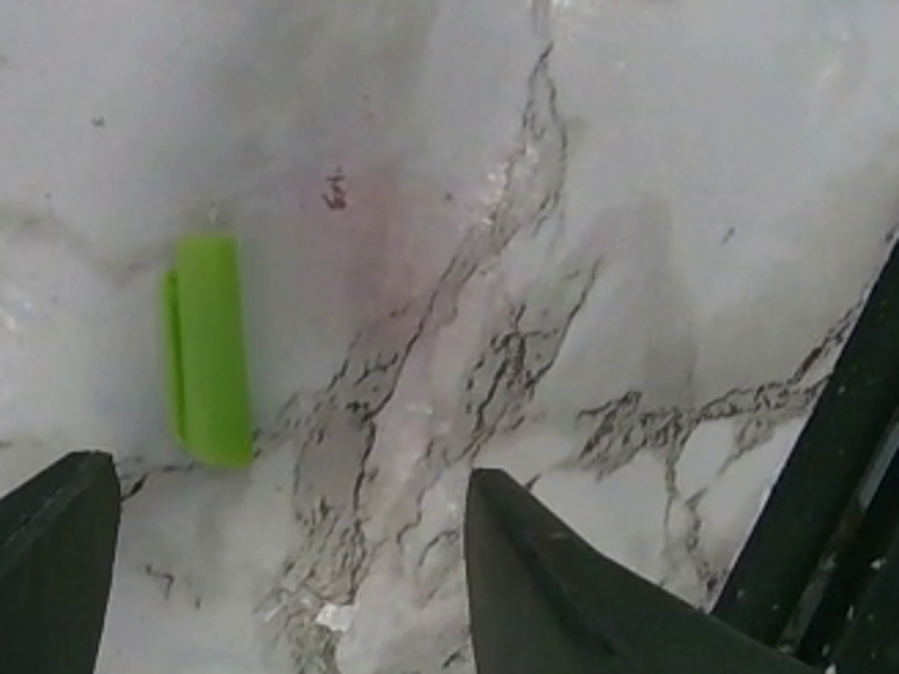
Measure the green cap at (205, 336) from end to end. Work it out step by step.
Real size ≈ 4.2 cm
Endpoints: (200, 234), (213, 463)
Size in the image = sqrt((213 - 200)^2 + (463 - 234)^2) = 229 px
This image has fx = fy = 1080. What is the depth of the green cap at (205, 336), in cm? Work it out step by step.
Depth = focal length * real size / size in the image = 1080 * 4.2 / 229 = 19.8 cm
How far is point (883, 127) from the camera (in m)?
0.210
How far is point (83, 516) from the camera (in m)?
0.132
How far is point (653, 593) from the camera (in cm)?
9.8
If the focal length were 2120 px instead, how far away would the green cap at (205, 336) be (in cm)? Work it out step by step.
Depth = focal length * real size / size in the image = 2120 * 4.2 / 229 = 38.9 cm
